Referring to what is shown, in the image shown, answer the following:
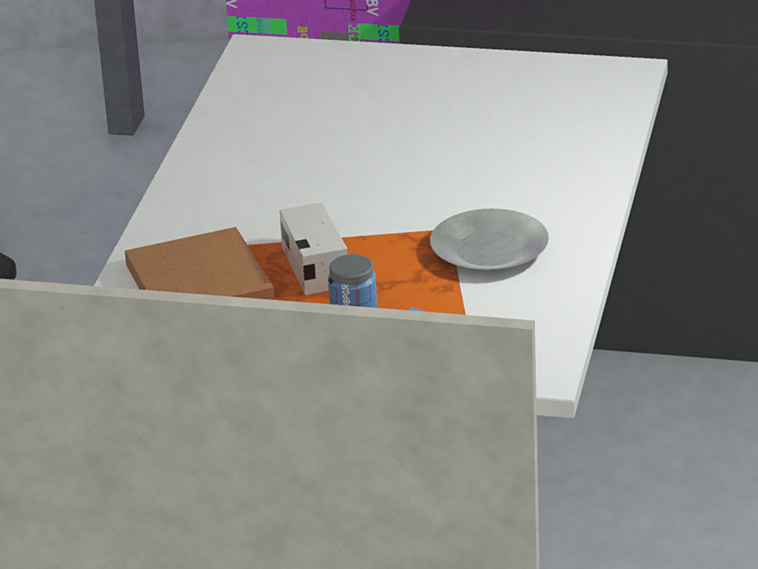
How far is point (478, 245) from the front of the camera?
418.2 centimetres

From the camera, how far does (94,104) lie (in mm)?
6584

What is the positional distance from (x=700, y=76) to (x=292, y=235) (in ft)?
4.537

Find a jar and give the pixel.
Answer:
[352,281]

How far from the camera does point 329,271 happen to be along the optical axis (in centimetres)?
408.4

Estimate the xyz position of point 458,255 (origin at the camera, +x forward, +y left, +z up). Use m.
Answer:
(4.159, -0.116, 0.041)

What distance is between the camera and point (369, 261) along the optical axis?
3.975m

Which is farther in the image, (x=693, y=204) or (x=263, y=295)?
(x=693, y=204)

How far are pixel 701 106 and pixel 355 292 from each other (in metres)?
1.509

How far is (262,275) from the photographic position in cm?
409.4

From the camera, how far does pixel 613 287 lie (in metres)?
5.533

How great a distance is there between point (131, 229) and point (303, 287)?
32.7cm

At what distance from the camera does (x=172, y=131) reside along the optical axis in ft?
21.180

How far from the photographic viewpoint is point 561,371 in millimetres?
3900

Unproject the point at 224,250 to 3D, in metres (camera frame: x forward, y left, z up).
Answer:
(4.160, 0.224, 0.050)

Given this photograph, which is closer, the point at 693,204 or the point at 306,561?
the point at 306,561

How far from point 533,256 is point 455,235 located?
5.53 inches

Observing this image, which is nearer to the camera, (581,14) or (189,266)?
(189,266)

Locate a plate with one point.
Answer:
[489, 238]
